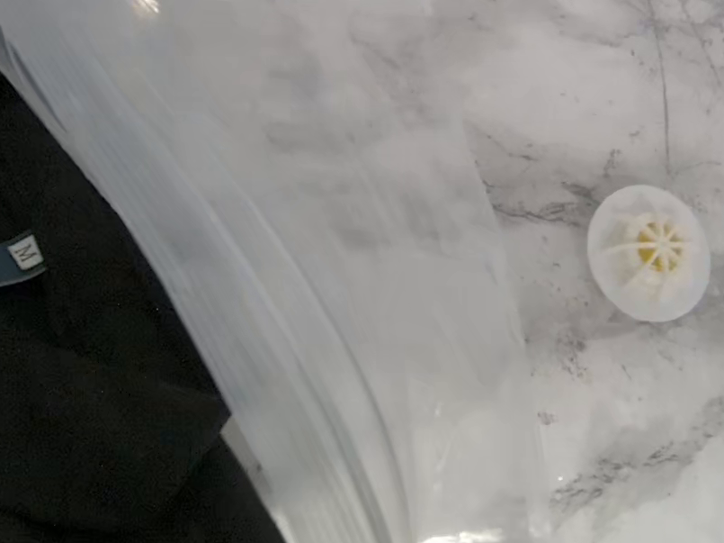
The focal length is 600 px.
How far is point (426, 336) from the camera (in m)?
0.240
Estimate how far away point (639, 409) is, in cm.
24.6
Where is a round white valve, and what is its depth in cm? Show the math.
Position in the image: (646, 234)
Edge pixels: (612, 193), (684, 313)
Apparent size = √((684 - 612)² + (313 - 193)²) = 140 px
Physical size ≈ 5.8 cm
Distance = focal length × physical size / apparent size = 600 × 5.8 / 140 = 24.9 cm
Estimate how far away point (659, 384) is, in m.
0.250
